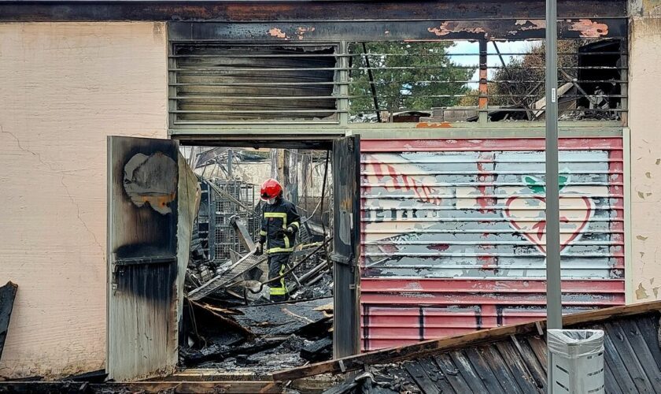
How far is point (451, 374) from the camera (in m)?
4.523
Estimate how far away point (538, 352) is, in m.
4.781
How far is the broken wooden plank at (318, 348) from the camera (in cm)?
642.6
